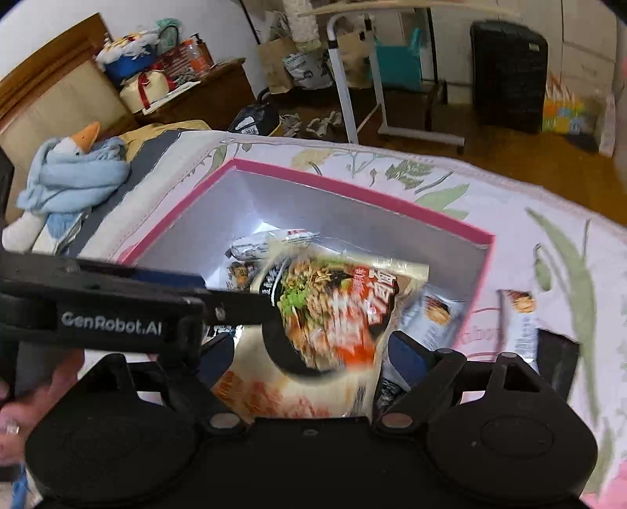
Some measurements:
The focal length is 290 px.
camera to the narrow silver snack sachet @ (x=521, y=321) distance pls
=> roughly 20.8 cm
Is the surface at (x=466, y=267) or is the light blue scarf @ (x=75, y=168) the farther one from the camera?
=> the light blue scarf @ (x=75, y=168)
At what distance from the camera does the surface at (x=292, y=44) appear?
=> roughly 119.4 cm
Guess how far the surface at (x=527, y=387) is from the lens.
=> roughly 6.4 cm
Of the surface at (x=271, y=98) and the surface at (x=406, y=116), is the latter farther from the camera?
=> nope
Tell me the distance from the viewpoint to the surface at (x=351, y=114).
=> roughly 83.5 cm
